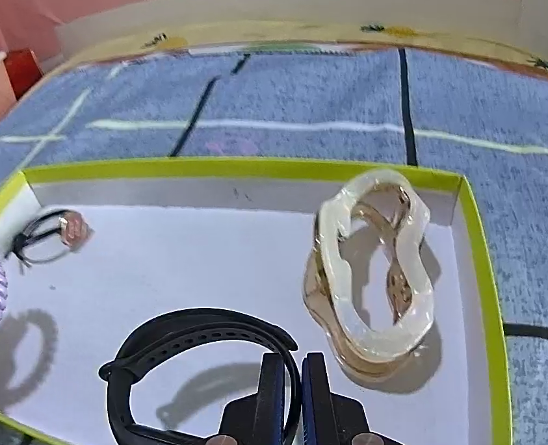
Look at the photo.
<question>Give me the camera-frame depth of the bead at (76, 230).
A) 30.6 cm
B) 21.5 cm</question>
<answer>B</answer>
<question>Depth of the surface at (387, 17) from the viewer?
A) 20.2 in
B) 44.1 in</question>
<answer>B</answer>
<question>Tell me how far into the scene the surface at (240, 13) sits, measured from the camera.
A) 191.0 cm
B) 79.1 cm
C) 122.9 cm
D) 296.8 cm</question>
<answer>C</answer>
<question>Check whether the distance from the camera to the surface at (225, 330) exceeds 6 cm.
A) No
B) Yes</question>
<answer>B</answer>
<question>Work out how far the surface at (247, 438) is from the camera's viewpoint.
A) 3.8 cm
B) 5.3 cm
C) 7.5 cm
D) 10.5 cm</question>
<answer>C</answer>
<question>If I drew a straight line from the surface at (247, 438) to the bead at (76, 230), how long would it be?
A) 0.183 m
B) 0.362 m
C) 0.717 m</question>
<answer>A</answer>
